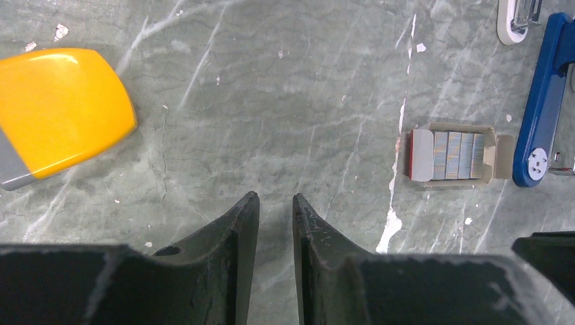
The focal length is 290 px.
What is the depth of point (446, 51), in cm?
21.1
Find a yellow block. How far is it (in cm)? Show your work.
Position in the image: (66, 110)
Edge pixels: (37, 50), (85, 159)
Apparent size = sqrt((85 - 37)**2 + (159 - 50)**2) = 119 px
True size ~ 4.2 cm
Distance from the camera = focal length * true size / apparent size = 290 * 4.2 / 119 = 10.2 cm
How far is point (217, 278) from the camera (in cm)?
6.4
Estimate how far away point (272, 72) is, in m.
0.16
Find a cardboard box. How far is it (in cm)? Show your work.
Position in the image: (500, 143)
Edge pixels: (460, 185), (463, 125)
Apparent size = sqrt((463 - 460)**2 + (185 - 125)**2) = 60 px
True size ~ 4.6 cm
Distance from the camera = focal length * true size / apparent size = 290 * 4.6 / 60 = 22.2 cm
